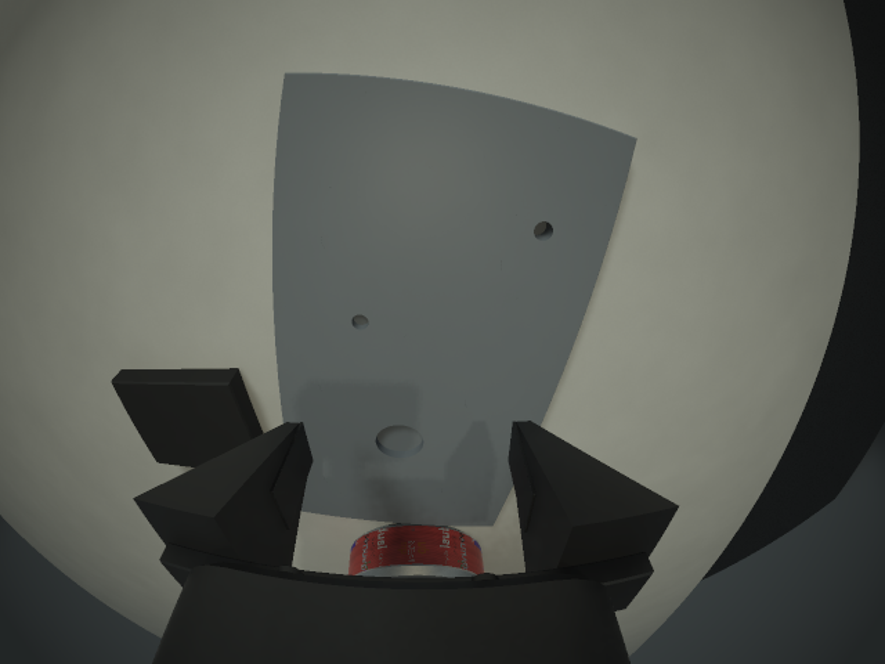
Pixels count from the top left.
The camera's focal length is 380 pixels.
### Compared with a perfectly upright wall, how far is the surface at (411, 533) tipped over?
around 0 deg

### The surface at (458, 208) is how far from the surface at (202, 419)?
around 14 centimeters

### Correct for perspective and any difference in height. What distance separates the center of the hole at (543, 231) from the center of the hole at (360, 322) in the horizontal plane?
around 7 centimeters

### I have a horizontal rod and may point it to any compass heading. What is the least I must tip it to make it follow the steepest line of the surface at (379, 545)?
around 90 deg

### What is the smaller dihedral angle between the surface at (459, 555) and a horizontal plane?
around 90 deg

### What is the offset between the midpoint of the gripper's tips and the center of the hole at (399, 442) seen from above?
around 3 centimeters

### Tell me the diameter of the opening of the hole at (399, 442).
around 2 centimeters

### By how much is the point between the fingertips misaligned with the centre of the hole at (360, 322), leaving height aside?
around 3 centimeters

